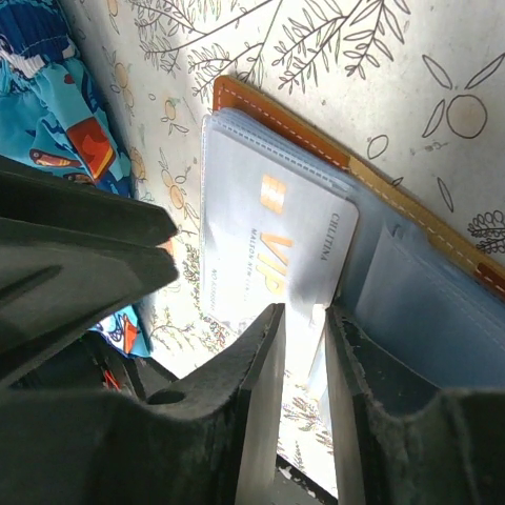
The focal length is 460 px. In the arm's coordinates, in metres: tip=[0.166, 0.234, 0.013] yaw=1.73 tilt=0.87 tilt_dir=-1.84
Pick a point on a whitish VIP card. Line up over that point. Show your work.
Whitish VIP card: at (279, 223)
Spot straight below the gripper: (310, 310)
Error right in the picture ≈ -0.013 m
Error up in the picture ≈ 0.028 m
Picture right, in the arm's axes = (cos(yaw), sin(yaw)) = (cos(1.73), sin(1.73)) = (-0.159, 0.987)
Picture up, in the arm's axes = (-sin(yaw), cos(yaw)) = (-0.987, -0.159)
Move = error right · picture right + error up · picture up = -0.013 · (-0.159, 0.987) + 0.028 · (-0.987, -0.159) = (-0.026, -0.017) m
Target = tip + move = (0.166, 0.234) + (-0.026, -0.017) = (0.140, 0.217) m
Distance to move = √((-0.026)² + (-0.017)²) = 0.031 m
Lined up to begin with (within 0.02 m)? 0.031 ≥ 0.02, so no
